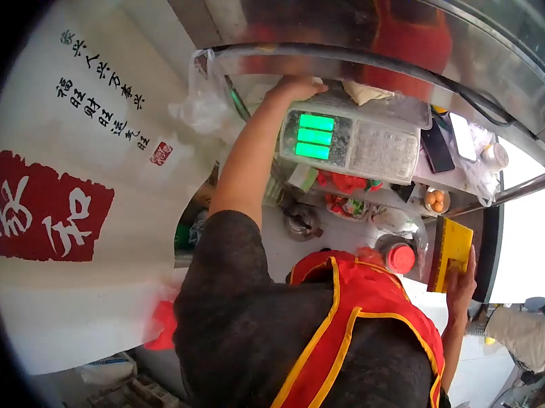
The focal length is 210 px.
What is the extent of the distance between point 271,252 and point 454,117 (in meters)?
1.235

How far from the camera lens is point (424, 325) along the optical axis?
0.567 feet

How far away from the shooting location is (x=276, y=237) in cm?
129.9

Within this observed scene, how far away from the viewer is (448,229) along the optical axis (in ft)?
1.178

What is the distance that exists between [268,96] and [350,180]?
54.7 cm

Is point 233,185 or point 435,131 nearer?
point 233,185

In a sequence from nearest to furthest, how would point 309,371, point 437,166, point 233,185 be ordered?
point 309,371
point 233,185
point 437,166

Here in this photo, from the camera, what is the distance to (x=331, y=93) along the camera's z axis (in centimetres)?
39.8

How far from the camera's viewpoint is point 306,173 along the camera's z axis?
2.539 ft

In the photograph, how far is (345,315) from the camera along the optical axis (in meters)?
0.190

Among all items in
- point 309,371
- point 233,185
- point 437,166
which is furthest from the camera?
point 437,166

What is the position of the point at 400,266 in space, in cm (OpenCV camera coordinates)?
(65.6, 33.1, 90.2)

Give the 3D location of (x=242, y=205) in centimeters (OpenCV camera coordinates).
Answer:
(-4.4, 0.2, 30.4)

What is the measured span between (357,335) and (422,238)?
0.893 m

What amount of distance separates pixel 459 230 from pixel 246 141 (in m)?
0.477

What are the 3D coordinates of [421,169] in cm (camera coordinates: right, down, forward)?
(36.6, -8.8, 42.0)

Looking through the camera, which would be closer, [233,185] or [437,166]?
[233,185]

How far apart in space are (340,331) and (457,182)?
50.2 centimetres

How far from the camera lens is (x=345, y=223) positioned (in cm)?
119.8

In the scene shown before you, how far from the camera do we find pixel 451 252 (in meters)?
0.339

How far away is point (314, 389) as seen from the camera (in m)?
0.114

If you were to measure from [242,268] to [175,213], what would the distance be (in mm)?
748
